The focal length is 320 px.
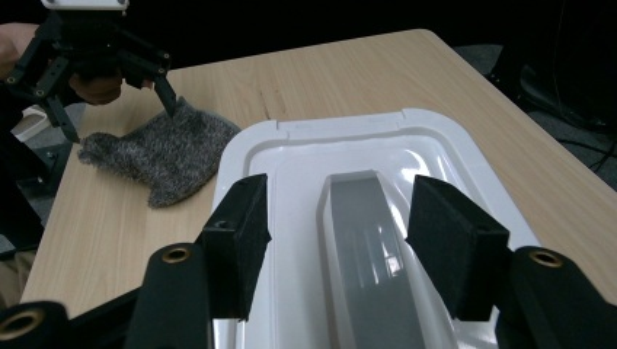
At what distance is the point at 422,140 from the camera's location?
8.63 inches

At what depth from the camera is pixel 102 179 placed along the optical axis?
0.379 metres

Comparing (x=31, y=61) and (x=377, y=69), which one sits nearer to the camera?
(x=31, y=61)

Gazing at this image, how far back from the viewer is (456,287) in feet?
0.248

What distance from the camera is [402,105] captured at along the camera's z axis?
1.473 feet

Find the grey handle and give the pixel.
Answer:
(371, 240)

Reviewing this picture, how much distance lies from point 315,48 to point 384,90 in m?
0.169

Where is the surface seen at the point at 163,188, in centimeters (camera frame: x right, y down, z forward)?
(-15.4, 1.5, 33.5)

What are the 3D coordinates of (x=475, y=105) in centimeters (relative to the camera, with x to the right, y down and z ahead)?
(23.5, -9.7, 44.3)

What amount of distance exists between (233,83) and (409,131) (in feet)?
1.171

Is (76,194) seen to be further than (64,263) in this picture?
Yes

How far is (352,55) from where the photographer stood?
1.779 ft

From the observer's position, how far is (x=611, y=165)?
4.113 feet

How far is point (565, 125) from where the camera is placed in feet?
4.583

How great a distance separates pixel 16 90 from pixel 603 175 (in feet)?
5.560

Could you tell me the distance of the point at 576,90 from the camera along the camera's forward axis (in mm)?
1324

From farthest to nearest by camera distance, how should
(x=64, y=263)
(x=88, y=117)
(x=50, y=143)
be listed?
(x=50, y=143) → (x=88, y=117) → (x=64, y=263)

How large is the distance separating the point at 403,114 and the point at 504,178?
205 millimetres
